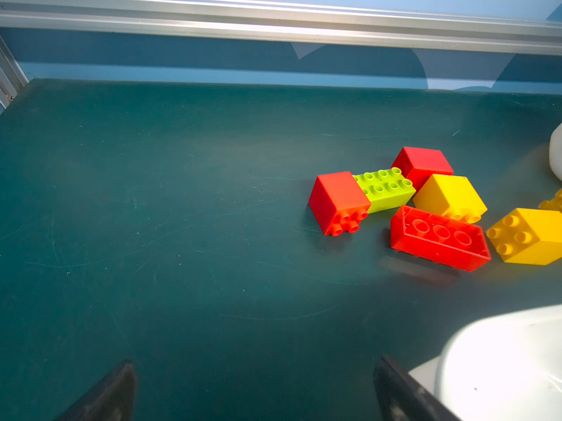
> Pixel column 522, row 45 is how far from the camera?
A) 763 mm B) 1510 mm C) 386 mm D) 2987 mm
C
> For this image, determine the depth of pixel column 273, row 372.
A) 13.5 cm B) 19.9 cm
A
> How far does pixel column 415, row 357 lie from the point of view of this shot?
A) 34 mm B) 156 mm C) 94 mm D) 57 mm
B
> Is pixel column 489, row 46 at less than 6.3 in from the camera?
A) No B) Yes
A
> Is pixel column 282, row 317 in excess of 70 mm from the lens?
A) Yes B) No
A
